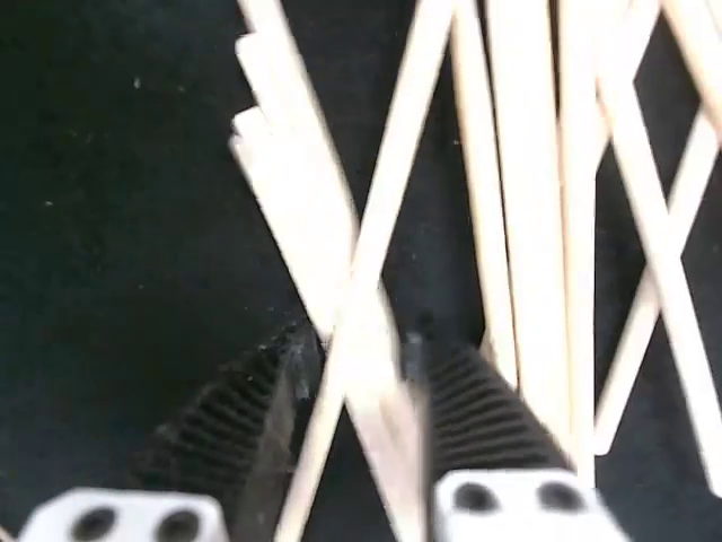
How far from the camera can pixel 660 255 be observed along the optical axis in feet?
0.374

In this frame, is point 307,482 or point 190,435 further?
point 307,482

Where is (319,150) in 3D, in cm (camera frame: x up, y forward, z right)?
(2.4, 10.8, -0.7)

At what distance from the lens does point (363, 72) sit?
0.103 m

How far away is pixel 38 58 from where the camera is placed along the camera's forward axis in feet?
0.334

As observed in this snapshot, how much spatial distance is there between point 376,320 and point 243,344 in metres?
0.033

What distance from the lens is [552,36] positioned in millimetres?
103

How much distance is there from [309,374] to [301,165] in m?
0.050

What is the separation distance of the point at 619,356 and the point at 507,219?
0.154 ft

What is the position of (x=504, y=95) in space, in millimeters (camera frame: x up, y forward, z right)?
(34, 103, 30)

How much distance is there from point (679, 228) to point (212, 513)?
0.111 meters

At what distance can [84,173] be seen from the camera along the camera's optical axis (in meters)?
0.110

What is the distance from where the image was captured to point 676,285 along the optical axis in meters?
0.116

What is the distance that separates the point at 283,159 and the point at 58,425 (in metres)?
0.091

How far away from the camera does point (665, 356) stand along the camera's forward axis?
129 millimetres

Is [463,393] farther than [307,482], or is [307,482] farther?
[307,482]

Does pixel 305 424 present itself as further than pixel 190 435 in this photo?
Yes

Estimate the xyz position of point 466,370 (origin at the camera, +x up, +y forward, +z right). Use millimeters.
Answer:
(-23, 107, 23)

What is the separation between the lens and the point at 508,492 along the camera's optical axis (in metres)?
0.077

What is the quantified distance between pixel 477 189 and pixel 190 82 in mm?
63

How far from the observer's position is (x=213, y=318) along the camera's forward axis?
122 millimetres
